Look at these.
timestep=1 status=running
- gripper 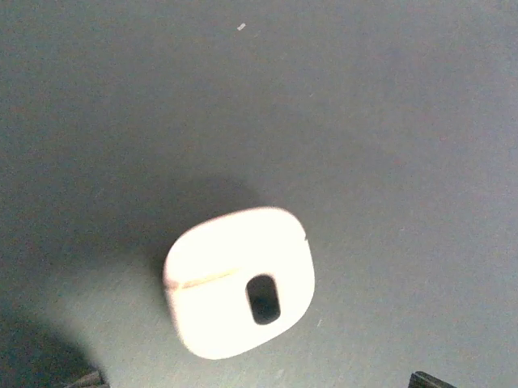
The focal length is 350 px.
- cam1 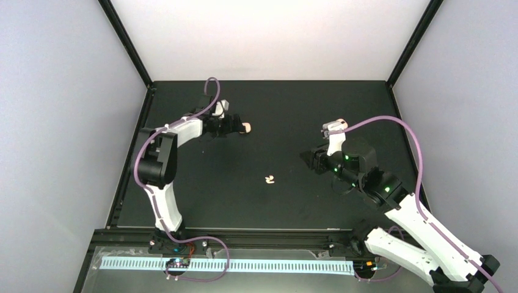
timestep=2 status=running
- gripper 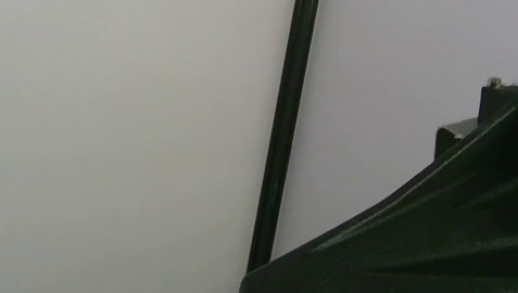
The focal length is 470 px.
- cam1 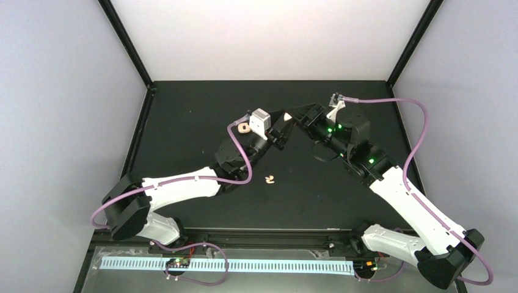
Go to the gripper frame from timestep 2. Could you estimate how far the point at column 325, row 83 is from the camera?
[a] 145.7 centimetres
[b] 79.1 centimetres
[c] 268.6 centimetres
b
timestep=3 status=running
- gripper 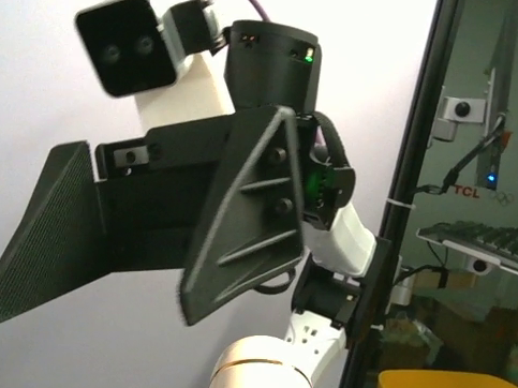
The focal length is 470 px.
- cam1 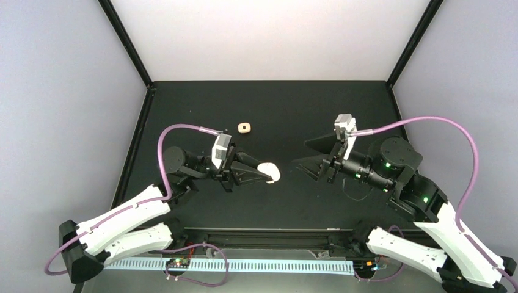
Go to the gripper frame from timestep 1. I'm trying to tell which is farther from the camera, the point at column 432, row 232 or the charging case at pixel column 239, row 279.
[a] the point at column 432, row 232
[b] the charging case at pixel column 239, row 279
a
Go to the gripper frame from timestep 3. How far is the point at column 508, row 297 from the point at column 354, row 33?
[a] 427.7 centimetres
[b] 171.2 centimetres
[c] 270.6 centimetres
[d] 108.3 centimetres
c
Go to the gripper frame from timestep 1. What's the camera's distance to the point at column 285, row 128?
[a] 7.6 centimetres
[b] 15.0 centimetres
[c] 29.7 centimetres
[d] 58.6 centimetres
b
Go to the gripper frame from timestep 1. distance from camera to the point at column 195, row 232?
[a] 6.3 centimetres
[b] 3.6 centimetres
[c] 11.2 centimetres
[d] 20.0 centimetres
c
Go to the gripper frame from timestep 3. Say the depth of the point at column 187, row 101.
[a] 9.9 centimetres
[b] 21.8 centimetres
b
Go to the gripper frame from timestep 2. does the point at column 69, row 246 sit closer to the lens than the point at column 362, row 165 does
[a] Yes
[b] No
a
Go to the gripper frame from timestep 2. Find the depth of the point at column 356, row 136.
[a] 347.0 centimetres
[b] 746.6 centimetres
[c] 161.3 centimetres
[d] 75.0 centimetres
d
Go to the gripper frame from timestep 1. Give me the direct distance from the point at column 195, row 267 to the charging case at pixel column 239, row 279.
1.4 centimetres
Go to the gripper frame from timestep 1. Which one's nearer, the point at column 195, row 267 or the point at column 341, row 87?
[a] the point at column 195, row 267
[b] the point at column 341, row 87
a
